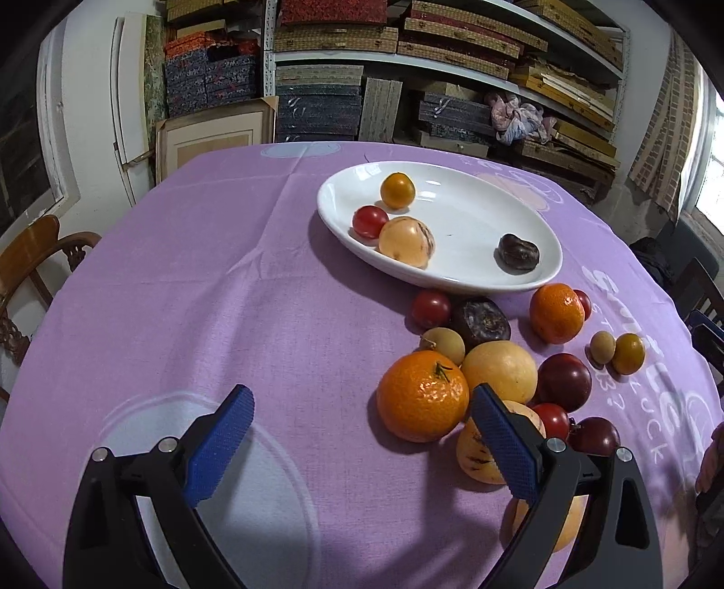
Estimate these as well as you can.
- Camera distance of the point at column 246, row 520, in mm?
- 98 mm.
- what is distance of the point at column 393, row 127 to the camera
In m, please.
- 1.188 m.
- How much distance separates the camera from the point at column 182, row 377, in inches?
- 5.8 in.
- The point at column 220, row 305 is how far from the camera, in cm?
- 19.3 cm.
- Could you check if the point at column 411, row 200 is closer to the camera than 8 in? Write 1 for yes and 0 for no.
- 0
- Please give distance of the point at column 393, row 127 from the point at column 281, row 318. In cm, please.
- 137.3 cm.
